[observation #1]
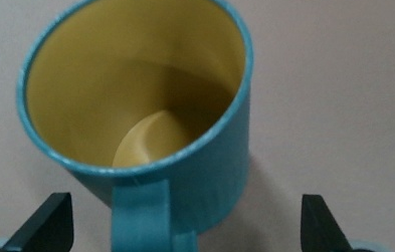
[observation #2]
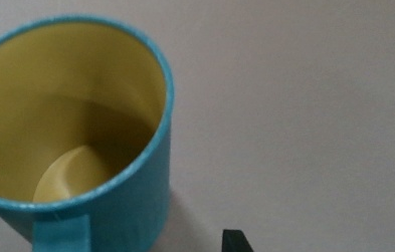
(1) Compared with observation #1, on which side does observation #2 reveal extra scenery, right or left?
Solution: right
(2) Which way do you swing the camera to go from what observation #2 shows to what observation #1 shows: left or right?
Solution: left
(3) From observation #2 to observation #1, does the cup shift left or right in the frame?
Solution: right
